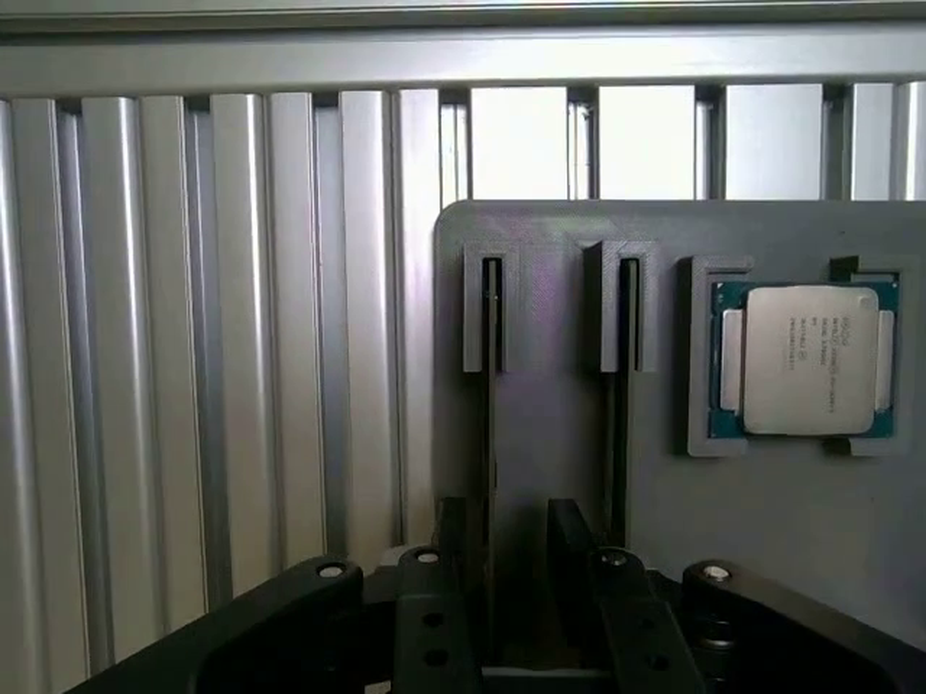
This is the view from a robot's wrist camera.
The camera's distance to the processor chip comes out to 16 centimetres.
To grasp the processor chip, the gripper must open about 4 centimetres.
